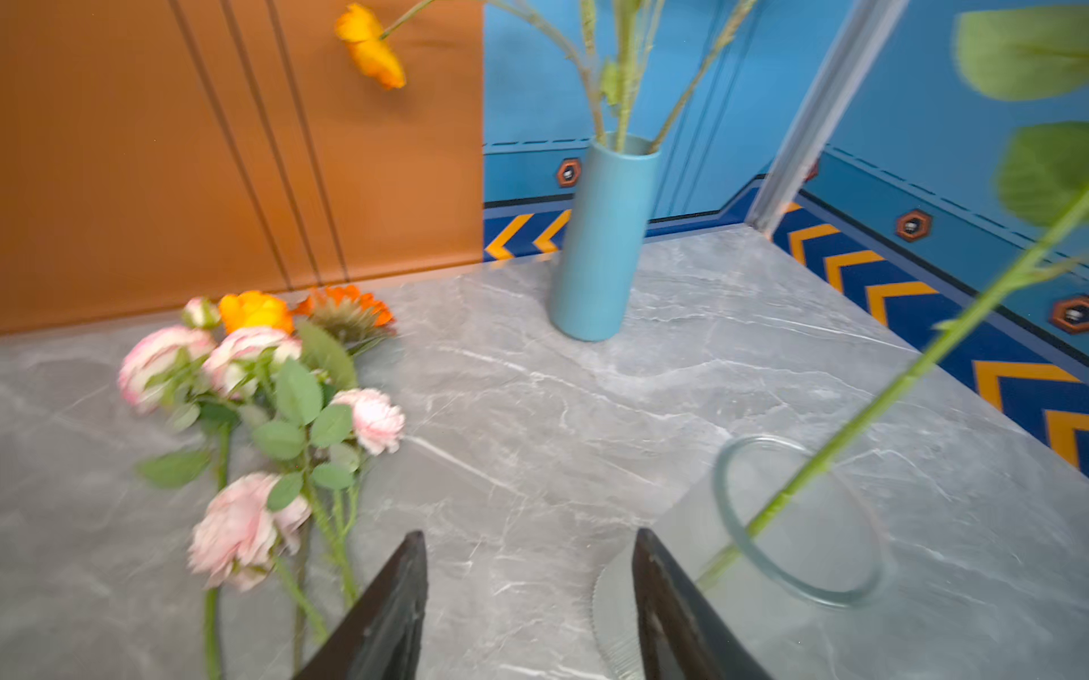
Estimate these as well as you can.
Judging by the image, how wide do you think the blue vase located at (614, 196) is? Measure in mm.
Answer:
It measures about 83 mm.
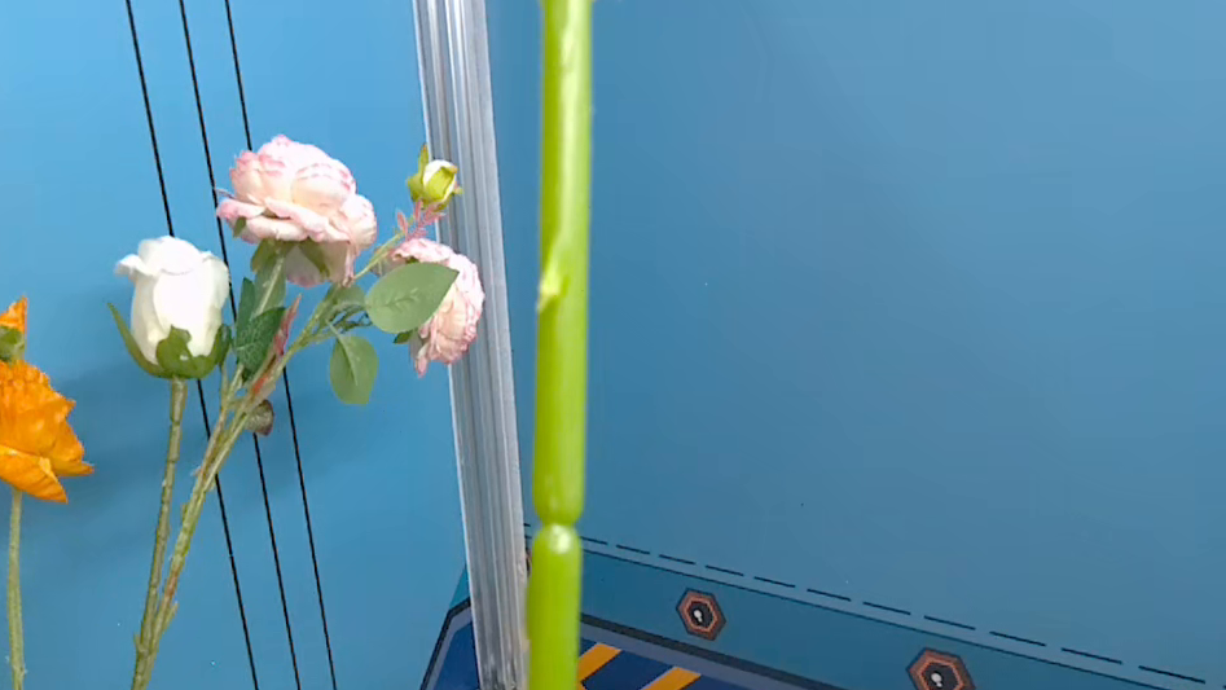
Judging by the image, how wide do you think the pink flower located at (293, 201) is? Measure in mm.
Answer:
It measures about 49 mm.
